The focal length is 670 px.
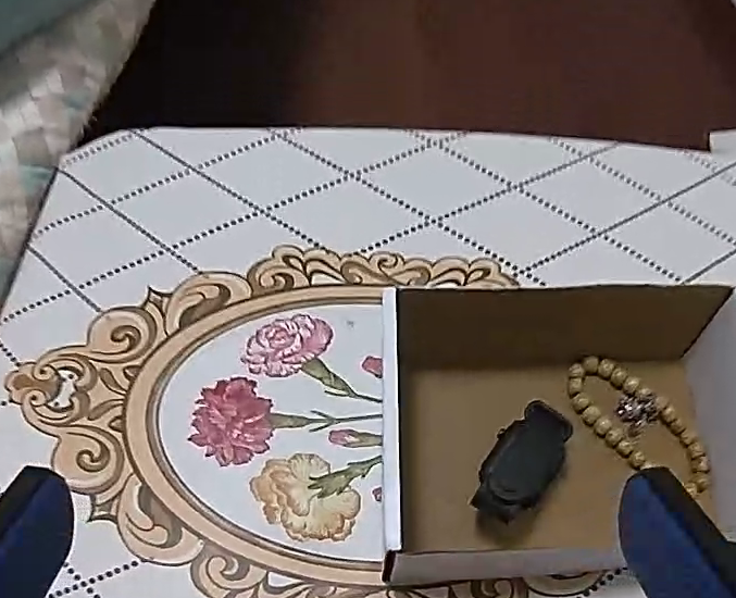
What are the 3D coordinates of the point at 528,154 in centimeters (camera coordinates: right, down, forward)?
(11.2, -9.9, 44.5)

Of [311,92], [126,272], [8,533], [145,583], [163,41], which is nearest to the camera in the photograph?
[8,533]

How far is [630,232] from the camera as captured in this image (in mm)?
410

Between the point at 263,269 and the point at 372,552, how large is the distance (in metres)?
0.177

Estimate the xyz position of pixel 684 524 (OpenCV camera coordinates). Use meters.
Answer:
(0.049, 0.035, 0.091)

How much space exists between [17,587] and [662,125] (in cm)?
125.8

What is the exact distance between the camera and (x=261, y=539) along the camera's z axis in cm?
30.5

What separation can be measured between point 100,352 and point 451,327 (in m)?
0.197

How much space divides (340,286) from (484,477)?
0.154 metres

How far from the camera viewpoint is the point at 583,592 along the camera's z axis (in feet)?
0.950

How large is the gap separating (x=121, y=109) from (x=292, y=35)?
1.215 feet

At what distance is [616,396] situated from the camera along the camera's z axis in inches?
13.50

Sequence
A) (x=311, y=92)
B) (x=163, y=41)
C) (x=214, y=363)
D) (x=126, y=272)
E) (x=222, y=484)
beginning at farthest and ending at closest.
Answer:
(x=163, y=41), (x=311, y=92), (x=126, y=272), (x=214, y=363), (x=222, y=484)

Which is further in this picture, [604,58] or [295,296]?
[604,58]

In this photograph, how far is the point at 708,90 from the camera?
1.193m

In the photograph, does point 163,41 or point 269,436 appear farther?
point 163,41

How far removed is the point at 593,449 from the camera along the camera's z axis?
32.8 cm

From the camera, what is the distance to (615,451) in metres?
0.327

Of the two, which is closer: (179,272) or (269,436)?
(269,436)

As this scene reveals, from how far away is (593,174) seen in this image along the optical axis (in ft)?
1.433

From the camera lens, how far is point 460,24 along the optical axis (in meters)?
1.273

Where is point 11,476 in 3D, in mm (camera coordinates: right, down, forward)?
(-191, 97, 314)

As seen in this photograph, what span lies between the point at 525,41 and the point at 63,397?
1178mm
